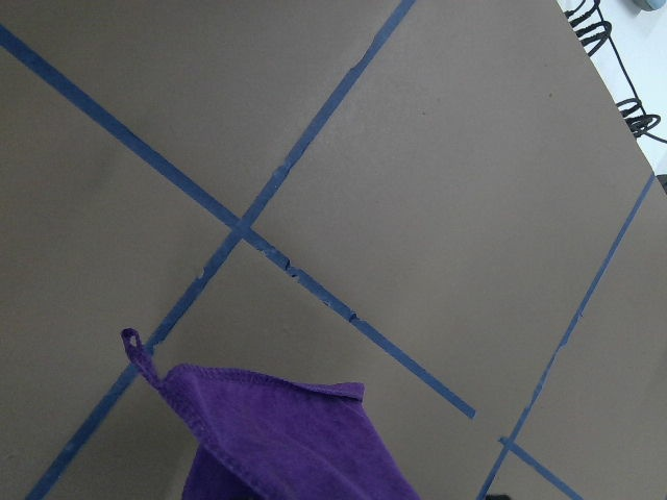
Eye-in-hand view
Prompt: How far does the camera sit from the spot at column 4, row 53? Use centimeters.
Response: 28.2 centimeters

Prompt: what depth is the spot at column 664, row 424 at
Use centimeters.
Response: 71.6 centimeters

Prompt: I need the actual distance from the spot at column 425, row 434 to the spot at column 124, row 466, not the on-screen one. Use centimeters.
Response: 27.7 centimeters

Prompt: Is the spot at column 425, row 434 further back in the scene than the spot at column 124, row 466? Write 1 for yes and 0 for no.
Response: 1

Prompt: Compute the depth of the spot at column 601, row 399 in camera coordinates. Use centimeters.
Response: 62.6 centimeters

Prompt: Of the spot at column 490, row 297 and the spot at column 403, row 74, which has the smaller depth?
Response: the spot at column 403, row 74

